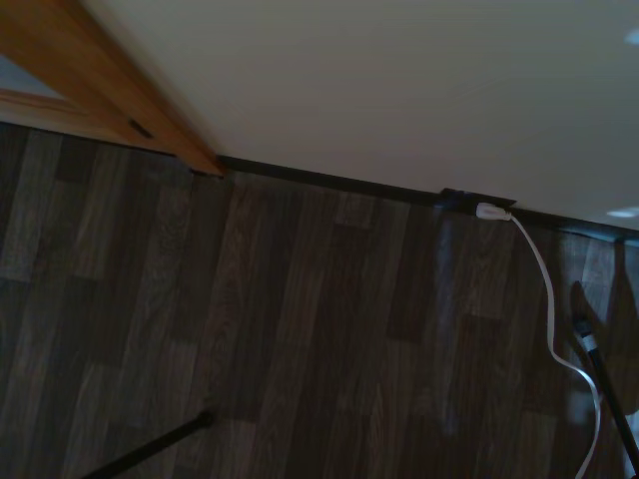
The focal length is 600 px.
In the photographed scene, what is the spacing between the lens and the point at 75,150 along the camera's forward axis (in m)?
1.44

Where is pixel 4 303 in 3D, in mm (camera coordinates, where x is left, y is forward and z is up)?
(759, 1417, -143)

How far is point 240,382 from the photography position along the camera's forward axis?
140.7cm

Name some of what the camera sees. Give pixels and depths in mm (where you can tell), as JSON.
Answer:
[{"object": "floor", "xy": [300, 329], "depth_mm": 1412}, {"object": "low outlet", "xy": [478, 202]}]

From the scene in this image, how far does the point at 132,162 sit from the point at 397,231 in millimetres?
656

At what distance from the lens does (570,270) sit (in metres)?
1.43

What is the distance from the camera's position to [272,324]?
4.637ft

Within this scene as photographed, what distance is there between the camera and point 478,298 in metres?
1.42

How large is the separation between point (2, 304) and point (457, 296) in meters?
1.07

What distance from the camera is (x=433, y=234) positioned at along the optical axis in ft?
4.68

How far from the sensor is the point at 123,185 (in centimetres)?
143.4

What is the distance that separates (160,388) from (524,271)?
0.90m

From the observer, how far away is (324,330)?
4.632 feet

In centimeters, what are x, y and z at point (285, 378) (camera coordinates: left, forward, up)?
(10.1, 140.6, -31.9)

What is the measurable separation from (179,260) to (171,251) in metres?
0.03
